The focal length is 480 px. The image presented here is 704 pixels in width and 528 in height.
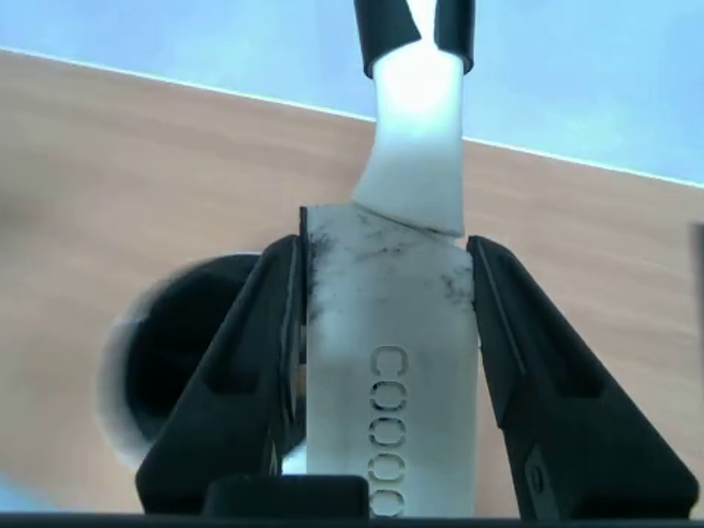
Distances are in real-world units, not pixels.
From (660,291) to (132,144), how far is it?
0.771 meters

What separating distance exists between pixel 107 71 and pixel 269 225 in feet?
1.622

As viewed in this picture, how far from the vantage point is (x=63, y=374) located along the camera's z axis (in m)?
0.508

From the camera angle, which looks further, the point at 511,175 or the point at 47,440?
the point at 511,175

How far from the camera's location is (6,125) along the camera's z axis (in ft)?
2.643

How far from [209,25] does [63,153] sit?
30.8 centimetres

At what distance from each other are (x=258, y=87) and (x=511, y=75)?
0.382m

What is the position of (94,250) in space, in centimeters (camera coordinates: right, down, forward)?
(-33.6, -1.8, 62.1)

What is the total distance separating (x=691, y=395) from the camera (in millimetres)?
482

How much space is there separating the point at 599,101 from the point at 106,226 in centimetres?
65.4

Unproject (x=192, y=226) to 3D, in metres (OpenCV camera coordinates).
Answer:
(-0.215, -0.050, 0.644)

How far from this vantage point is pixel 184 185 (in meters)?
0.695

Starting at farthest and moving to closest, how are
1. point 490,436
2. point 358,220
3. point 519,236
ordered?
1. point 519,236
2. point 490,436
3. point 358,220

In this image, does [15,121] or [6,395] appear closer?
[6,395]

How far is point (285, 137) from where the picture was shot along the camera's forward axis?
0.744 m

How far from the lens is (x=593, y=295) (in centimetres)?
55.9

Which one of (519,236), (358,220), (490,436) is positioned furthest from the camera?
(519,236)

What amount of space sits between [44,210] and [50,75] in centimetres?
33.7

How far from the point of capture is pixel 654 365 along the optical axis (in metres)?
0.502

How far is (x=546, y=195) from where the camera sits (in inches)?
24.94

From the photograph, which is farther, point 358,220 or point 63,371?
point 63,371

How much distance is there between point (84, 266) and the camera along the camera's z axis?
1.985ft

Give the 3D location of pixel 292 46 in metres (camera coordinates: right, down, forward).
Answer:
(-0.084, -0.308, 0.673)
